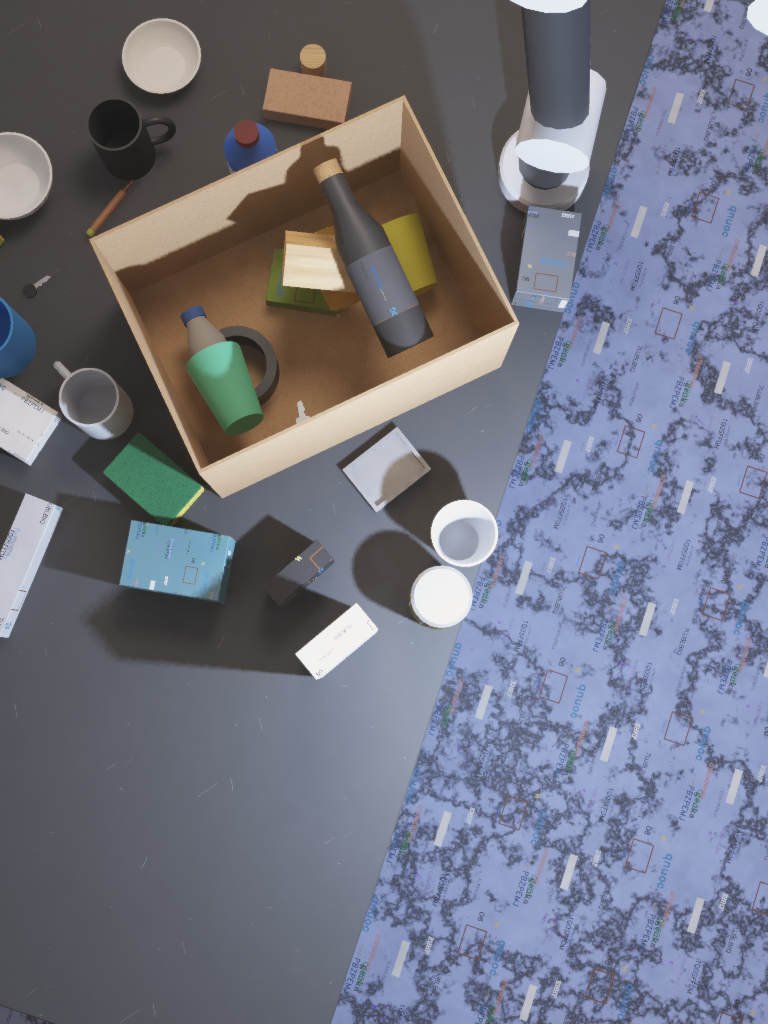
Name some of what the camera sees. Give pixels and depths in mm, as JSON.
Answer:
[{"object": "box", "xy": [336, 642], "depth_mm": 1443}]

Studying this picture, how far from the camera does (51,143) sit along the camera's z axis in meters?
1.71

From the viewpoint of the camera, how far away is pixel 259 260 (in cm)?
168.5

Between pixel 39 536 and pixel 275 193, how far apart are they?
20.39 inches

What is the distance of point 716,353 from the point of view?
243.9cm

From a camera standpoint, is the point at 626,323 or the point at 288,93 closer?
the point at 288,93

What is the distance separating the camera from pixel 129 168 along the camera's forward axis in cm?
166.0

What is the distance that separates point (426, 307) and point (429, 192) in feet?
0.53

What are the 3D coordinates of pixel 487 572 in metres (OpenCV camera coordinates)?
(0.193, 0.113, 2.389)

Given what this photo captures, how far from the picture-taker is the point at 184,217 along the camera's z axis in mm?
1519

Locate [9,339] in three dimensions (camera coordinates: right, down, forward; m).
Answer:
(-0.458, -0.211, 1.566)

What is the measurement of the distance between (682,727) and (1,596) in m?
1.31

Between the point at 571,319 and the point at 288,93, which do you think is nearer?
the point at 288,93

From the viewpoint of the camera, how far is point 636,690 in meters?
2.37

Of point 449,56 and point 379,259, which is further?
point 449,56

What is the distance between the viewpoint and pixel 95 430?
159.2cm

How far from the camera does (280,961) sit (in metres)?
1.59

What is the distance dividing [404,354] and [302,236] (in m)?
0.22
